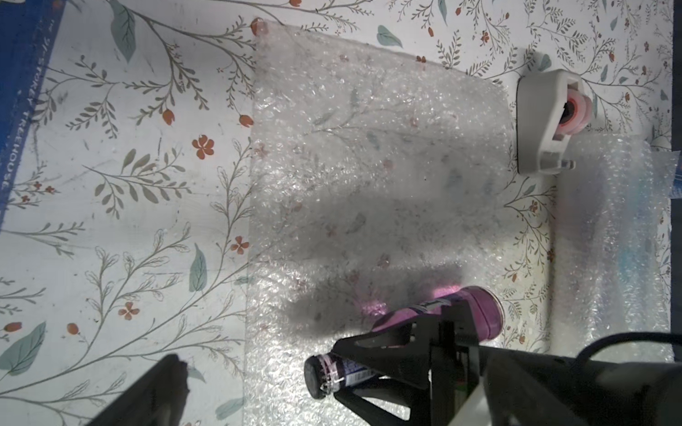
estimated depth of the spot at pixel (x=83, y=155): 20.2cm
farther from viewpoint the spot at pixel (x=338, y=230) vs the spot at pixel (x=201, y=224): The spot at pixel (x=338, y=230)
closer: the spot at pixel (x=76, y=241) or the spot at pixel (x=397, y=62): The spot at pixel (x=76, y=241)
the spot at pixel (x=313, y=186) range from camera: 27.7cm
direct distance the spot at pixel (x=338, y=230)–the spot at pixel (x=313, y=186): 4.6cm
the spot at pixel (x=9, y=398) z-depth: 19.5cm
